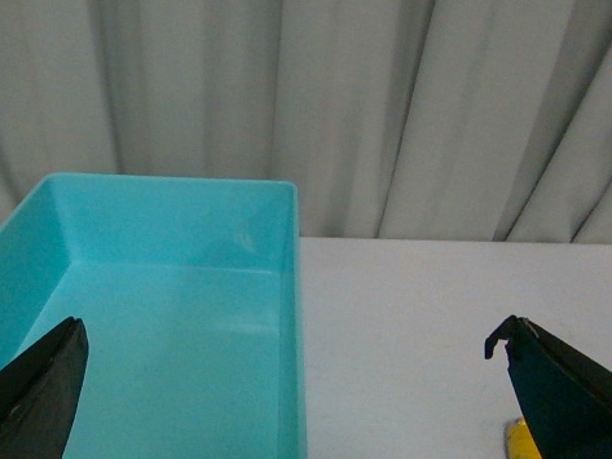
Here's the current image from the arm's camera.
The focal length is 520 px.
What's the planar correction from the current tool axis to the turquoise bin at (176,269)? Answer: Left 7.4 cm / down 24.7 cm.
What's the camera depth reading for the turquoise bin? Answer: 53.3 cm.
